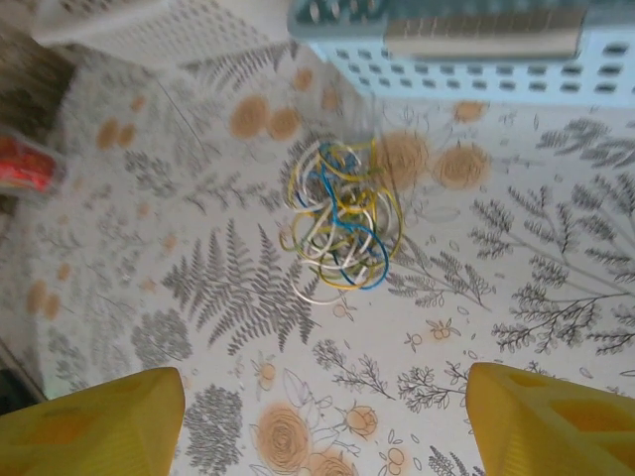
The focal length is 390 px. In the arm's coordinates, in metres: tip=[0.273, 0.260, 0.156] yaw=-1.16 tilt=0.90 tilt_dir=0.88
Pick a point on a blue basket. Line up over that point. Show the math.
Blue basket: at (598, 74)
Spot straight below the gripper: (451, 376)
Error right in the picture ≈ 0.091 m
Error up in the picture ≈ 0.128 m
Picture right, in the arm's axes = (cos(yaw), sin(yaw)) = (cos(-1.16), sin(-1.16)) = (0.399, -0.917)
Picture up, in the arm's axes = (-sin(yaw), cos(yaw)) = (0.917, 0.399)
Move = error right × picture right + error up × picture up = 0.091 × (0.399, -0.917) + 0.128 × (0.917, 0.399) = (0.154, -0.032) m
Goal = tip + move = (0.273, 0.260) + (0.154, -0.032) = (0.427, 0.228) m
Length of the move = √(0.154² + (-0.032)²) = 0.157 m
Lined up before moving (within 0.02 m)? 0.157 ≥ 0.02, so no
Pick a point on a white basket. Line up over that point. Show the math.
White basket: at (151, 34)
Spot straight below the gripper: (451, 376)
Error right in the picture ≈ -0.190 m
Error up in the picture ≈ 0.268 m
Picture right, in the arm's axes = (cos(yaw), sin(yaw)) = (cos(-1.16), sin(-1.16)) = (0.399, -0.917)
Picture up, in the arm's axes = (-sin(yaw), cos(yaw)) = (0.917, 0.399)
Move = error right × picture right + error up × picture up = -0.190 × (0.399, -0.917) + 0.268 × (0.917, 0.399) = (0.170, 0.281) m
Goal = tip + move = (0.273, 0.260) + (0.170, 0.281) = (0.443, 0.541) m
Length of the move = √(0.170² + 0.281²) = 0.328 m
Lined up before moving (within 0.02 m)? 0.328 ≥ 0.02, so no
